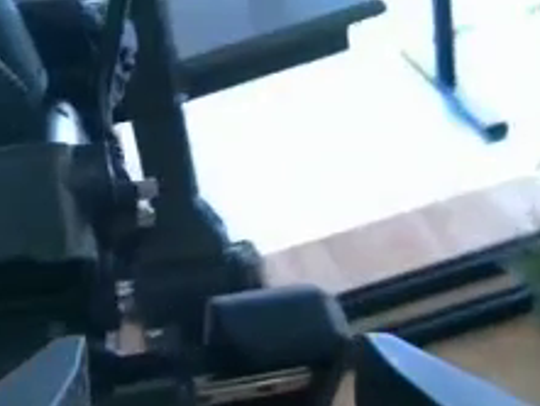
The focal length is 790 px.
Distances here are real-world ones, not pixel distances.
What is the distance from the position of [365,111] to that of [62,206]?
2675 mm

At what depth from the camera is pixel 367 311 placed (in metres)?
0.707

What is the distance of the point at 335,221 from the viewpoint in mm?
2327

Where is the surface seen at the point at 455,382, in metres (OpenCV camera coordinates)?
(0.020, 0.020, 0.091)

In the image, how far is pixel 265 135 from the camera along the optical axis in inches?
111.03

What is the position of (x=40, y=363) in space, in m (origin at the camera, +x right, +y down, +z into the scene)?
(-0.028, 0.019, 0.092)

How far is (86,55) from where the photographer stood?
255 millimetres

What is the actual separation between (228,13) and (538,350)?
21.99 inches

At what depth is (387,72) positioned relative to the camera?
9.987ft

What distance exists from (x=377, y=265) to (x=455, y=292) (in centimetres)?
8.6

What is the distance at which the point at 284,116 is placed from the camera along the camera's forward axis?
2.911 m

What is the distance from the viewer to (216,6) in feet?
3.355

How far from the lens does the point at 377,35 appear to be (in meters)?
3.325

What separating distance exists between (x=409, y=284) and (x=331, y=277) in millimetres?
84

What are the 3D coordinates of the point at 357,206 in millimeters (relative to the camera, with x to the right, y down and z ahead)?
(246, 13, 2368)

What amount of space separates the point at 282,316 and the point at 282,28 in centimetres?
71.7

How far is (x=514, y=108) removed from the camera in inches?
104.29
